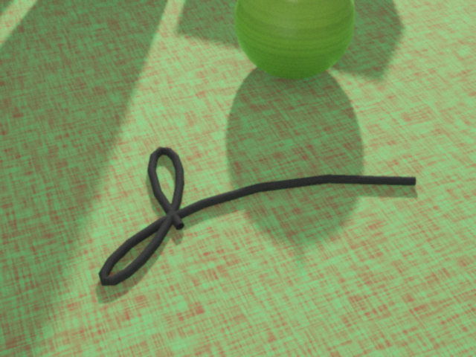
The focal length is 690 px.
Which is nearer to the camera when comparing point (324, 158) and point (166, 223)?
point (166, 223)

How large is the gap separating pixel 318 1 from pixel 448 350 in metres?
0.198

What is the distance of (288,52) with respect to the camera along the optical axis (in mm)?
387

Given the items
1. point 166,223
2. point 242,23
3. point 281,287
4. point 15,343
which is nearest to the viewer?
point 15,343

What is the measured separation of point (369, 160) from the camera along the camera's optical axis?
1.217ft

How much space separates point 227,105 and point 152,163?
0.069m

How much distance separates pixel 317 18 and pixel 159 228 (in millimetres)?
148

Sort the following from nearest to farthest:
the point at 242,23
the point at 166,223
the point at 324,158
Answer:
the point at 166,223 → the point at 324,158 → the point at 242,23

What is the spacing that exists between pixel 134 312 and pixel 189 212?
6.1 cm

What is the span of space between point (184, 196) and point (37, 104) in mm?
117

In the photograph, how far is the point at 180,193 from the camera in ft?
1.128

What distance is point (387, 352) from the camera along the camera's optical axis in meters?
0.283

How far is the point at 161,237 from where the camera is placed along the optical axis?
1.057 ft

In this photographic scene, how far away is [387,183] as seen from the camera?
354mm

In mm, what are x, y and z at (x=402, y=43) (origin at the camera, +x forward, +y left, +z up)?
(458, -110, 90)

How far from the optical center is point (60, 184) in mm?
353

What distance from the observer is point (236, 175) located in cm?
36.0

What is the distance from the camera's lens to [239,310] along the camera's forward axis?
0.975 feet

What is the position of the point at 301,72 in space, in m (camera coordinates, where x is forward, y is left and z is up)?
(0.401, -0.037, 0.062)

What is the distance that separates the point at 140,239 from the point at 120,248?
1.1 centimetres

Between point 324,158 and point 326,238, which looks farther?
point 324,158

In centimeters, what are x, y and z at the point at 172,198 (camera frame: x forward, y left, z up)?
(34.1, 3.2, -1.0)
